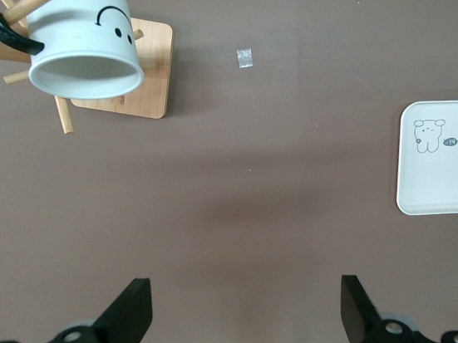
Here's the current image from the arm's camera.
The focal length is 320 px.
You point straight at the black handle at pixel (17, 40) after moving 0.184m left and 0.149m up.
In the gripper frame, the cup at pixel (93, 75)'s up/down displacement from the approach line is 0.137m up.
The TCP must translate sideways to align with the cup, by 0.171m left.
